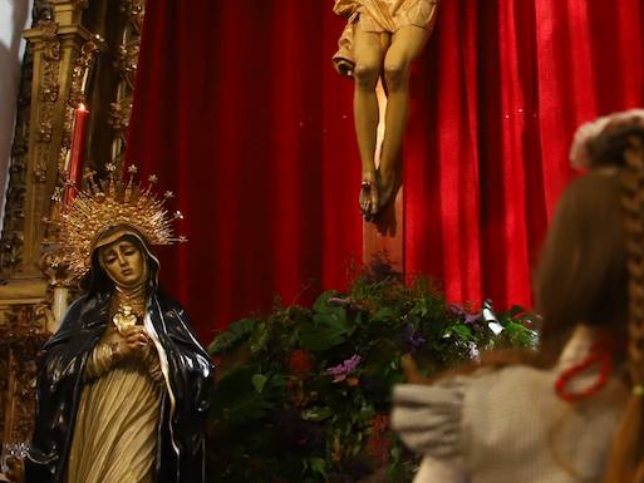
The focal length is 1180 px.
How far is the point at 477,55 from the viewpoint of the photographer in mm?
7869

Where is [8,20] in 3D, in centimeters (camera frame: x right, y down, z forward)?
(-209, -149, 834)

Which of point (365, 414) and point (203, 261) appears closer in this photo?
point (365, 414)

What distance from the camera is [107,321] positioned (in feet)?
15.8

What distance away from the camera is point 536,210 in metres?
7.31

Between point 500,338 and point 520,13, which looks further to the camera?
point 520,13

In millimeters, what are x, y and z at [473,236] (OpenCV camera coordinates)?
(954, -32, 7381)

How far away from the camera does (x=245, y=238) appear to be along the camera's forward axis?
307 inches

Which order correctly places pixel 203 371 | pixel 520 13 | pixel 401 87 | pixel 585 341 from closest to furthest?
pixel 585 341 → pixel 203 371 → pixel 401 87 → pixel 520 13

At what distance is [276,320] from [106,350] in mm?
893

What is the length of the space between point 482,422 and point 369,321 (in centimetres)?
399

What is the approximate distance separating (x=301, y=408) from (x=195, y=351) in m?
0.58

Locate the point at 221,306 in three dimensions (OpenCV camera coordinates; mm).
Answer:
(-615, 408, 7622)

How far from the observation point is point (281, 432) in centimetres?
500

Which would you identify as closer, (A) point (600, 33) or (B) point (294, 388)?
(B) point (294, 388)

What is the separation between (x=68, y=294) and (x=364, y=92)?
80.4 inches

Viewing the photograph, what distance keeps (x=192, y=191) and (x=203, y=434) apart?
3.46m

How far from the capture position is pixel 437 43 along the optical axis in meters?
7.88

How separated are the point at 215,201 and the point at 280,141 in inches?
22.9

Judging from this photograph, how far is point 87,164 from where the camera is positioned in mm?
7987

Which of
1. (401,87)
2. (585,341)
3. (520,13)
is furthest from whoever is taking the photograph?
(520,13)

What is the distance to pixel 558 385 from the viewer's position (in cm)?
115

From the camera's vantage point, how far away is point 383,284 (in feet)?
17.7
